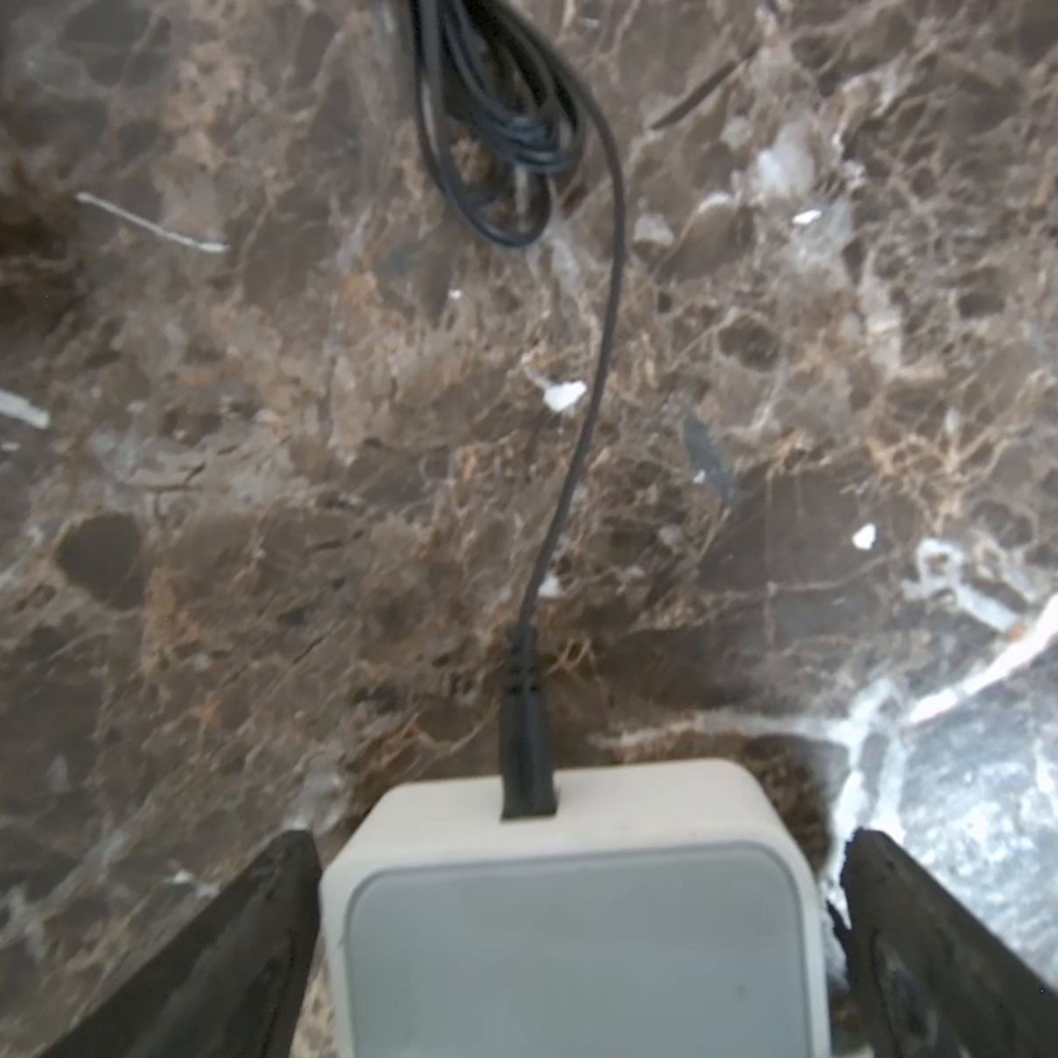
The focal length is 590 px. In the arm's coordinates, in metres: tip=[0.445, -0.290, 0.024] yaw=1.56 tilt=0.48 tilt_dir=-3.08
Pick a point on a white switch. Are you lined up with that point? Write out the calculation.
White switch: pixel (578, 944)
Where the gripper would land: (576, 871)
Gap right in the image ≈ 0.001 m
Gap up in the image ≈ -0.002 m
Image right, in the arm's axes = (cos(yaw), sin(yaw)) = (cos(1.56), sin(1.56)) = (0.011, 1.000)
Image up, in the arm's axes = (-sin(yaw), cos(yaw)) = (-1.000, 0.011)
Move = gap right × image right + gap up × image up = 0.001 × (0.011, 1.000) + (-0.002) × (-1.000, 0.011) = (0.002, 0.001) m
New position = tip + move = (0.445, -0.290) + (0.002, 0.001) = (0.447, -0.289) m
Length of the move = √(0.002² + 0.001²) = 0.002 m
Lined up (within 0.02 m)? 0.002 < 0.02, so yes
